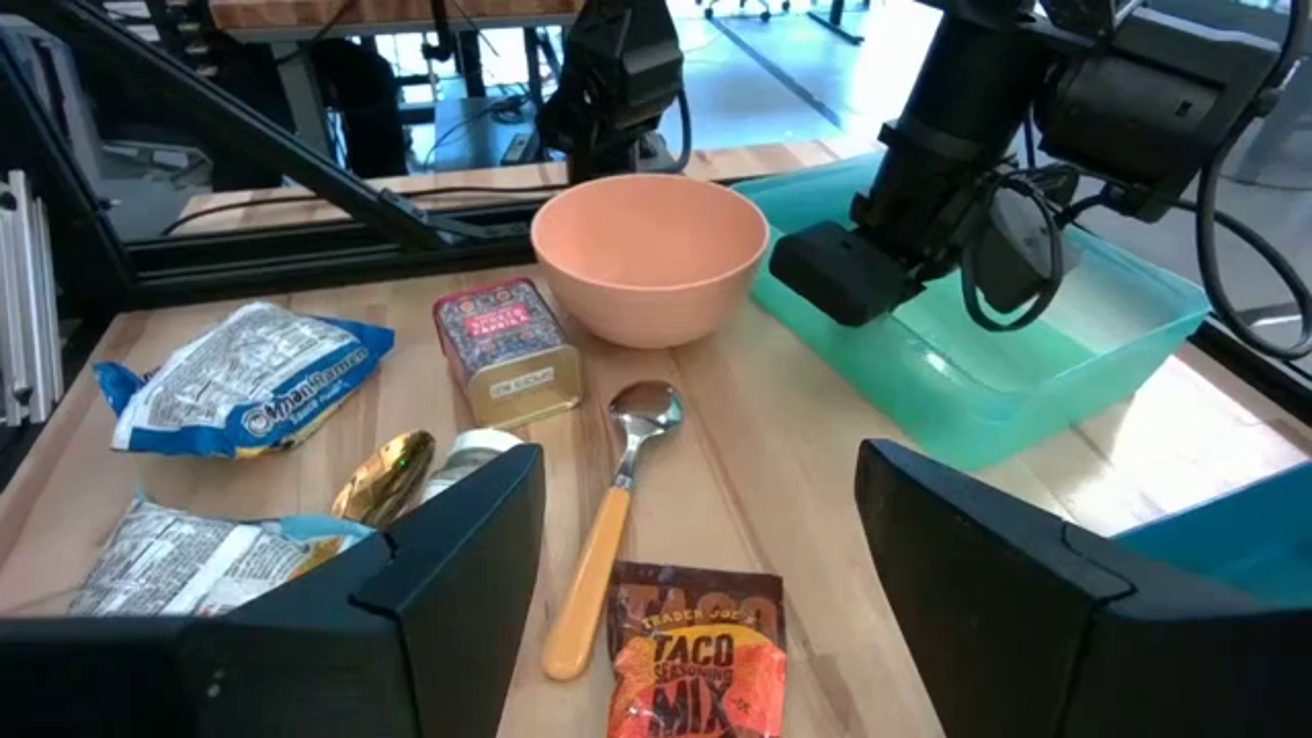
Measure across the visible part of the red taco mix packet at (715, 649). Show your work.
Physical span ≈ 7.2 cm
Endpoints: (609, 649), (784, 649)
Span in pixels = 784 - 609 = 175 px
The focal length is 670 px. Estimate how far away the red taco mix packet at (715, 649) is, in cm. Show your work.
Depth = focal length * physical span / span in pixels = 670 * 7.2 / 175 = 27.6 cm
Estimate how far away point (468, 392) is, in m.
0.363
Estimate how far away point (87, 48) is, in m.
0.371
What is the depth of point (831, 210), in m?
0.546
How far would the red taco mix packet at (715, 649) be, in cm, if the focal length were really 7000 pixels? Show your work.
Depth = focal length * physical span / span in pixels = 7000 * 7.2 / 175 = 288.0 cm
